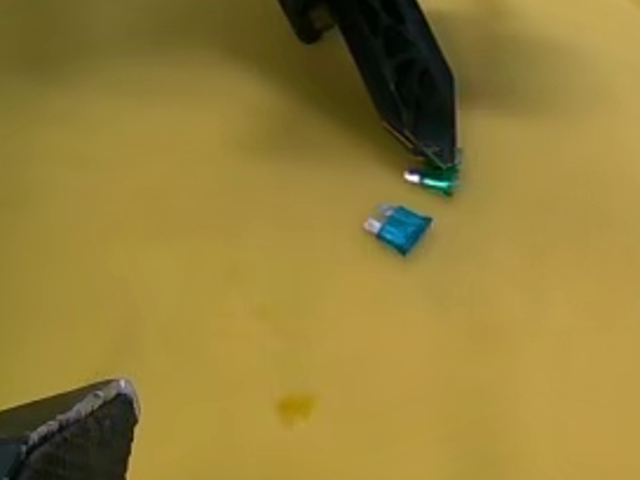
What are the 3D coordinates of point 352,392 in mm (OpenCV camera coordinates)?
(10, 45, 271)

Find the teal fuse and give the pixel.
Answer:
(402, 230)

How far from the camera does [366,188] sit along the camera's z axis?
0.33 meters

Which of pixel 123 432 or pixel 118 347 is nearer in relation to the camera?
pixel 123 432

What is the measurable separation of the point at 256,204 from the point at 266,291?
0.04m

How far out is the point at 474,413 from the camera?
0.27 m

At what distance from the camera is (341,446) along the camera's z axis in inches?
10.16

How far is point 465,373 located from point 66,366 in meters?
0.12

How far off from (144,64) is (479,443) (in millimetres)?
186

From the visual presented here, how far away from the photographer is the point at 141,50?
35.6cm

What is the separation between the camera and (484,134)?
0.35 m

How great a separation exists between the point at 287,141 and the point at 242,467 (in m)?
0.13

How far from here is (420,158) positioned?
33.8 cm

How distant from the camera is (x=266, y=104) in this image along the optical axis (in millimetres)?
347

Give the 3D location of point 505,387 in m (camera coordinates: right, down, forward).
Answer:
(0.057, 0.046, 0.279)

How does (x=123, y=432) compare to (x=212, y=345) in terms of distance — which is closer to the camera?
(x=123, y=432)

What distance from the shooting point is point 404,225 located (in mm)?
312
